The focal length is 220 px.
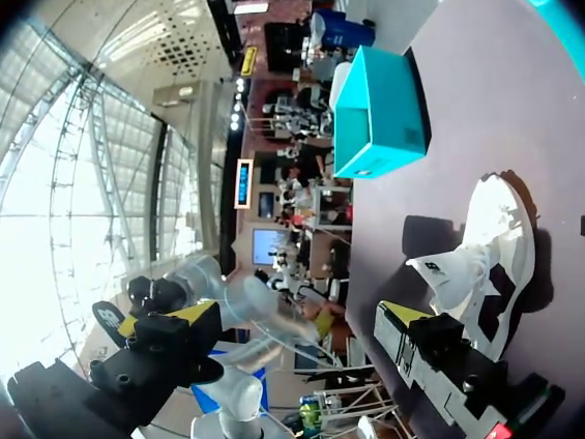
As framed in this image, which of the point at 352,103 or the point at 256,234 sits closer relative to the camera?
the point at 352,103

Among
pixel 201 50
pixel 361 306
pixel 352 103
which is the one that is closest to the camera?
pixel 352 103

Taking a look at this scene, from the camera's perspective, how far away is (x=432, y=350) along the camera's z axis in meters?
0.06

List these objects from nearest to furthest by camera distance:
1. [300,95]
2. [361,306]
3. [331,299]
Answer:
1. [361,306]
2. [331,299]
3. [300,95]

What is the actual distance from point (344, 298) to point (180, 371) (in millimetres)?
3369

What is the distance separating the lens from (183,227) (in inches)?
239.51

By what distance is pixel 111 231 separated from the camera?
3730 millimetres

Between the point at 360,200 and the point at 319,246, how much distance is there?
6.433 feet

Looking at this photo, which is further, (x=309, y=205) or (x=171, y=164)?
(x=171, y=164)

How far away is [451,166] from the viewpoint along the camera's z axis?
32.5cm

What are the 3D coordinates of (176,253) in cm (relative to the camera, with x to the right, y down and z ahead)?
(-348.6, 98.4, 584.6)

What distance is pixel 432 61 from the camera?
0.32m

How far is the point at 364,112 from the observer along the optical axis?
75.6cm

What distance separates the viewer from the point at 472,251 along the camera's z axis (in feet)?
0.62

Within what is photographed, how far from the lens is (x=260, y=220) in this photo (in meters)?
7.17

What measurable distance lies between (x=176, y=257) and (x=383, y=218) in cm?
645.8

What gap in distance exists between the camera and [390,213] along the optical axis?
1.988 ft

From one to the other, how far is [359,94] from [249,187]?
674.0 cm

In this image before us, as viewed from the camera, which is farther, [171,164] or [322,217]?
[171,164]

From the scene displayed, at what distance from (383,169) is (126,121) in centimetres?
625.2

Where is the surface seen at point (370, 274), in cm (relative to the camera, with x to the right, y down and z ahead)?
(28.2, 20.1, 74.2)

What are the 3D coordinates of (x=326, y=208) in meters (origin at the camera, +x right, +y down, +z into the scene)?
(0.504, -0.162, 3.201)

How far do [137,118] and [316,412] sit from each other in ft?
23.22
